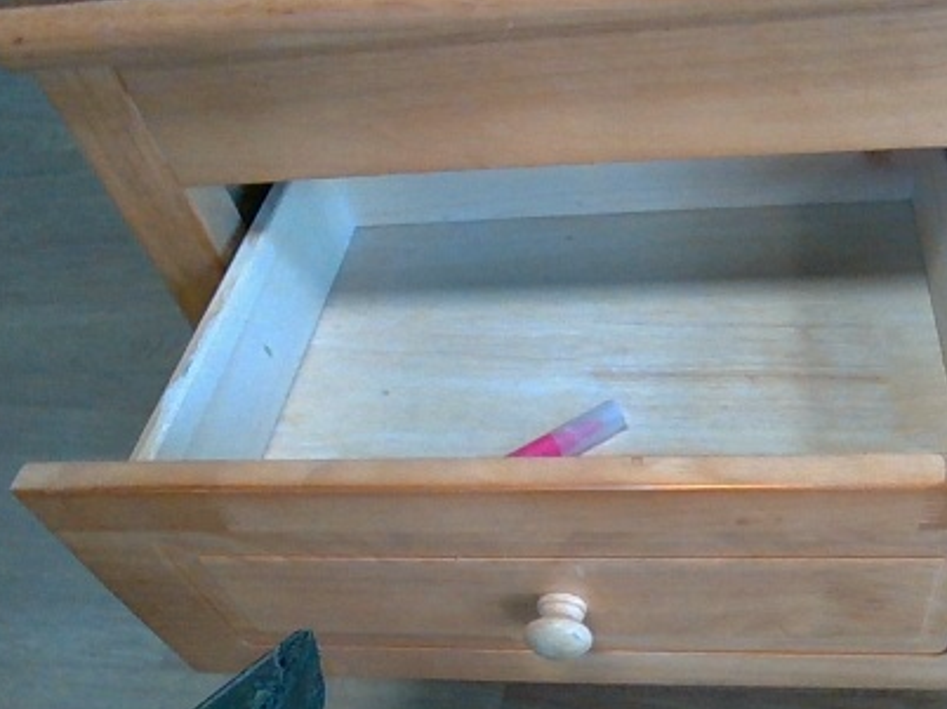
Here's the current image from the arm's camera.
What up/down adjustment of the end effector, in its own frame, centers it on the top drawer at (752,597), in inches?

Down 5.8 inches.

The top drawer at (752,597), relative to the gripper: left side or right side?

Right.

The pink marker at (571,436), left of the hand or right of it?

Left.

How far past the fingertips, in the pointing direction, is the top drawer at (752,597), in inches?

Around 7.5 inches.

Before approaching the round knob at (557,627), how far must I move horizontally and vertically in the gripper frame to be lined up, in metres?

Left 0.029 metres, down 0.155 metres.

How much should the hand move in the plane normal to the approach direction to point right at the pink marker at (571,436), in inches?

Left 1.2 inches, down 6.1 inches.

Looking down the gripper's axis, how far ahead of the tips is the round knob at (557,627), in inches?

Around 7.2 inches.

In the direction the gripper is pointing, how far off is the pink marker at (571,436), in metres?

Around 0.319 metres.

